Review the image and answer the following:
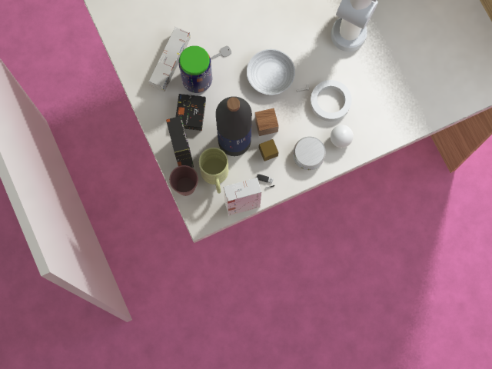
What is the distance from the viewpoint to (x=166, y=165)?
2.27m

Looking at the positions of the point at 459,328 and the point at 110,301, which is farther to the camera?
the point at 459,328

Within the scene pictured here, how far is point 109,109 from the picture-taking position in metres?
3.27

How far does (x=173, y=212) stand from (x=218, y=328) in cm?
46.0

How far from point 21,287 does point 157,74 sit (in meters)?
1.22

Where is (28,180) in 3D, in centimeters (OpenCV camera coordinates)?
(-52.1, -1.0, 204.6)

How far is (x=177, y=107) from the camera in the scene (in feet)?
7.48

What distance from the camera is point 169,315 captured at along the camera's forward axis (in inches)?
122.03

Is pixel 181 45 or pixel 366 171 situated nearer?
pixel 181 45

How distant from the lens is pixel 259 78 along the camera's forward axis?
2324 mm

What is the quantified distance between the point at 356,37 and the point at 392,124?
254 millimetres

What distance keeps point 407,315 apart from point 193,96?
130.5cm

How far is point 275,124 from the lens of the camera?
2245mm

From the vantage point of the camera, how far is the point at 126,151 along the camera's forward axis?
127.47 inches

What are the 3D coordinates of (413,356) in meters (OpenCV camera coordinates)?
(0.600, 0.617, 3.071)

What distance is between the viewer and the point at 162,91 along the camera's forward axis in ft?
7.60
